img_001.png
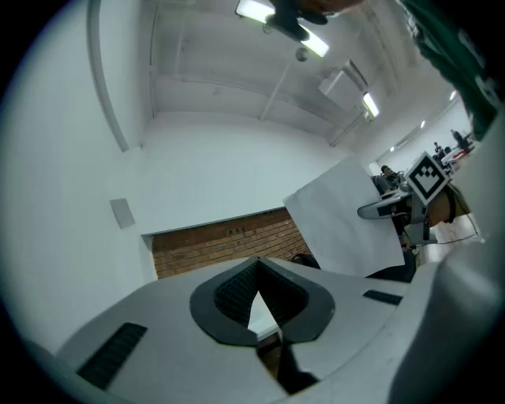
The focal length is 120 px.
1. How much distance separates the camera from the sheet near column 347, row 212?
0.23 m.
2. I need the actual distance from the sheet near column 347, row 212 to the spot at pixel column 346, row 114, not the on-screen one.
3.62 m.
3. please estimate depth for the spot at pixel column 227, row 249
1.03 m.
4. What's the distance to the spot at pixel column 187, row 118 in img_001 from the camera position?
1.34 m.
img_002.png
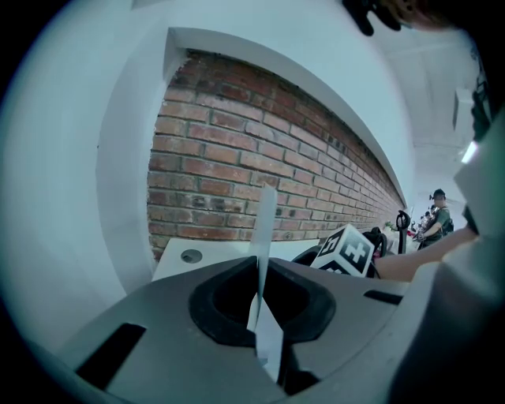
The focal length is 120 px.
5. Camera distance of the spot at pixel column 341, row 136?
0.53 m.
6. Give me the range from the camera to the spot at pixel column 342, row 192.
0.64 m.
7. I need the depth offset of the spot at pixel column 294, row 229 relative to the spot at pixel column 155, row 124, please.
0.29 m.
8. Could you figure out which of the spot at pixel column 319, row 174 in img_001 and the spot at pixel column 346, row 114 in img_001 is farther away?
The spot at pixel column 346, row 114 in img_001.
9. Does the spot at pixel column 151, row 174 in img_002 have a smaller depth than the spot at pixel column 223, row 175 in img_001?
Yes.
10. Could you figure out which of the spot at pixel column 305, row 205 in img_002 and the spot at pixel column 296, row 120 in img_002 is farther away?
The spot at pixel column 305, row 205 in img_002.
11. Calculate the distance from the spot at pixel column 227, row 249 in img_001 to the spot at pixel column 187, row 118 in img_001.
1.77 m.
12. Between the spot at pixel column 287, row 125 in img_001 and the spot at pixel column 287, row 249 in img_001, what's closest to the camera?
The spot at pixel column 287, row 249 in img_001.
